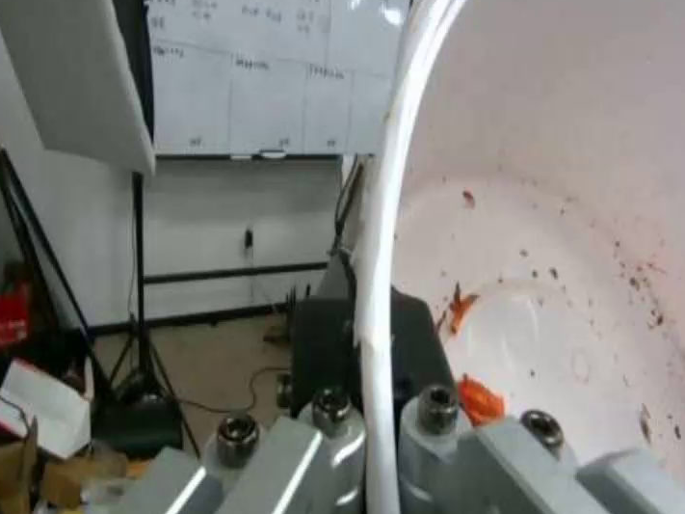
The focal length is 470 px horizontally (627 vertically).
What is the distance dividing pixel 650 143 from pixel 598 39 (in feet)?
0.161

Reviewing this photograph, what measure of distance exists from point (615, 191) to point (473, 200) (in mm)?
70

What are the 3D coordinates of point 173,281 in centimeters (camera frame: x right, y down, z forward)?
(-100.8, 10.9, 274.0)

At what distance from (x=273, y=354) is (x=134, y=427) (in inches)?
40.38

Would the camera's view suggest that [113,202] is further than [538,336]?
Yes

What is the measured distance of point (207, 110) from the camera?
252.0 cm

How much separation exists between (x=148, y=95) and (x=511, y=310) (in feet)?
4.817

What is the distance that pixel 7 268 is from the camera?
7.758 ft

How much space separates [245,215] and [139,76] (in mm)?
1570

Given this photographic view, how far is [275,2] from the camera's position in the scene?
2.560 metres

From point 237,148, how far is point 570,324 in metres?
2.545

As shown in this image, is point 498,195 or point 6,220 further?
point 6,220

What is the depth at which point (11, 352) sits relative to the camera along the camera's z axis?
200.3 centimetres

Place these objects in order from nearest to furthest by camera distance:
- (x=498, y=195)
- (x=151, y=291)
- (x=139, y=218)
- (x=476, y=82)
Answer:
(x=476, y=82)
(x=498, y=195)
(x=139, y=218)
(x=151, y=291)

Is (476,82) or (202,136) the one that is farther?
(202,136)

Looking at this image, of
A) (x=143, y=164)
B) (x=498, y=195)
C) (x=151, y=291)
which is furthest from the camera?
(x=151, y=291)

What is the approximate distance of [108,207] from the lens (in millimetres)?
2624

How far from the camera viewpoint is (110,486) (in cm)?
148.6

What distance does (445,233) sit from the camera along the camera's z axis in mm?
224

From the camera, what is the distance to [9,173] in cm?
217.1

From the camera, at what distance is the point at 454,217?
0.739ft

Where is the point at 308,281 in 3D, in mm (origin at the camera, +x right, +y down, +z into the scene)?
(-235, 128, 3231)

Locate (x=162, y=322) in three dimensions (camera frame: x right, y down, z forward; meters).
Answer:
(-1.119, 0.306, 2.829)
